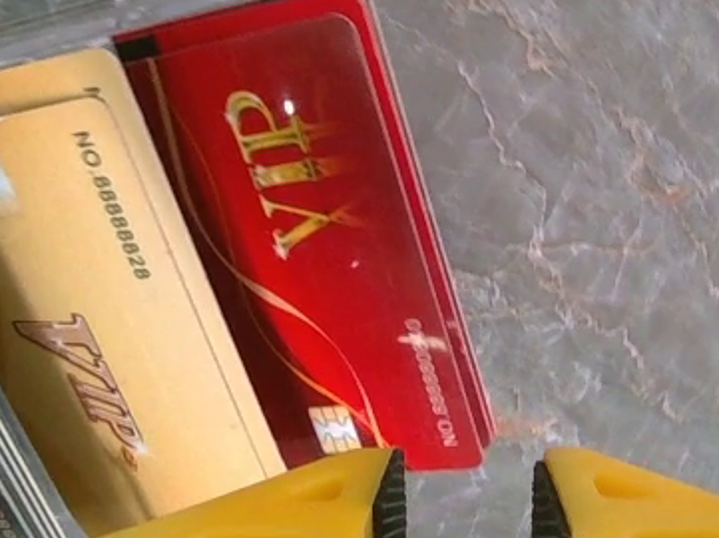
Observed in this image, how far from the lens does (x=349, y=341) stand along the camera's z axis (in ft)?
0.464

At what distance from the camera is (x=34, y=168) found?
0.123 m

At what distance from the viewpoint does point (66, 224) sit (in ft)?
0.416

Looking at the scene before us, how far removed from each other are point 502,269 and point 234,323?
0.321ft

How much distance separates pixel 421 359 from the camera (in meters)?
0.140

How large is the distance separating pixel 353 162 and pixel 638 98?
132 millimetres

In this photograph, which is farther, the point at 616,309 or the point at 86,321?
the point at 616,309

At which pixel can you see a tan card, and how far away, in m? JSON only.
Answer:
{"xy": [80, 293], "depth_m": 0.134}

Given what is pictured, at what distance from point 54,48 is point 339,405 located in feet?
0.252

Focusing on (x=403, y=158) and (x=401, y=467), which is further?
(x=403, y=158)

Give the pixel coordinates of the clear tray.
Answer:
(90, 24)

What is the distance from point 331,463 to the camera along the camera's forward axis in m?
0.089

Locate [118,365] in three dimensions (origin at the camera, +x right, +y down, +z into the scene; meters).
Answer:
(-0.040, 0.016, 0.140)

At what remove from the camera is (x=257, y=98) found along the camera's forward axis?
124mm

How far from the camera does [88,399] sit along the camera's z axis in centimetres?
14.6

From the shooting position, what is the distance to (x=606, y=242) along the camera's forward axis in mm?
232

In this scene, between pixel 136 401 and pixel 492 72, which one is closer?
pixel 136 401

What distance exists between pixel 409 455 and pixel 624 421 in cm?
13.1

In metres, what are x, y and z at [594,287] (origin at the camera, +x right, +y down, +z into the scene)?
(0.072, 0.006, 0.235)

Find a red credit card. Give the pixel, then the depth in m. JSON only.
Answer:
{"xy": [299, 234], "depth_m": 0.133}
